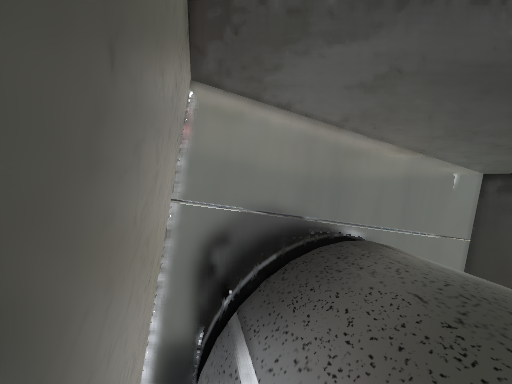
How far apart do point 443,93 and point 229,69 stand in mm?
422

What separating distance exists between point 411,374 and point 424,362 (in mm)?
25

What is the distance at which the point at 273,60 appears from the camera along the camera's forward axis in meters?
0.36

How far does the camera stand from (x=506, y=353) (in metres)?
0.24

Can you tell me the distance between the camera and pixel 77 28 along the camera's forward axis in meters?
0.07

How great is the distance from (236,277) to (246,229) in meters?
0.14

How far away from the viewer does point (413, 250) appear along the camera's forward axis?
0.78 m

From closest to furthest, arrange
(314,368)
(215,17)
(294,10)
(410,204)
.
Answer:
(294,10), (215,17), (314,368), (410,204)

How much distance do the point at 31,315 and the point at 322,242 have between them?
0.66 m

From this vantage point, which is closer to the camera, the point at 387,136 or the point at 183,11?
the point at 183,11

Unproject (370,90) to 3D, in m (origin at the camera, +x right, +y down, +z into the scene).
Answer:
(0.236, -0.209, 0.399)

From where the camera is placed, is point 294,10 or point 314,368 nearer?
point 294,10

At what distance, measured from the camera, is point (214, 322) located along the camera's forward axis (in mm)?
551

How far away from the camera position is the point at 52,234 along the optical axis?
76mm

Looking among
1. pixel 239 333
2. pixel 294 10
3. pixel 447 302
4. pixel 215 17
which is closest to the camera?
pixel 294 10

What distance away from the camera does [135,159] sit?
161 millimetres

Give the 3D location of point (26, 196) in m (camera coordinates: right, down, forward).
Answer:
(-0.073, 0.001, 0.061)

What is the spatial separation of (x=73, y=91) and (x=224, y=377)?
0.56m

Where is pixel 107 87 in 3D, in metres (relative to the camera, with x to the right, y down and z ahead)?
(-0.076, -0.053, 0.099)

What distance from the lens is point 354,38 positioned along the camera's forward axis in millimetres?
281

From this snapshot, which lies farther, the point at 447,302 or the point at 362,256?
the point at 362,256

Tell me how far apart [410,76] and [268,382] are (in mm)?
587

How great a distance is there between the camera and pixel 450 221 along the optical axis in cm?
83.3
